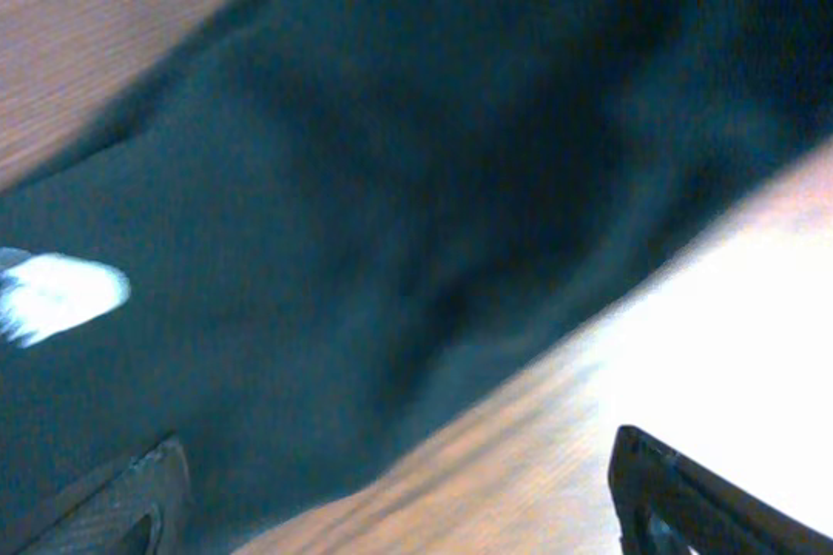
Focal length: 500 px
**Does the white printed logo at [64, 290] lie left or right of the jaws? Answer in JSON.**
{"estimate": "left"}

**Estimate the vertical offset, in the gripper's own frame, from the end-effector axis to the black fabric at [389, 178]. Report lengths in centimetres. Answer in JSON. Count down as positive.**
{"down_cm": -1.6}

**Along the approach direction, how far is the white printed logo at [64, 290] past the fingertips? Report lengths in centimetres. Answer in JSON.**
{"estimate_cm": 9.4}

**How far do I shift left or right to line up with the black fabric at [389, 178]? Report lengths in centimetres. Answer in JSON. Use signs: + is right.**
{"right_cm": -0.5}

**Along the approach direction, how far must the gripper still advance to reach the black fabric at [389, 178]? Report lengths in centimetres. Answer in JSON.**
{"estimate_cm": 14.2}

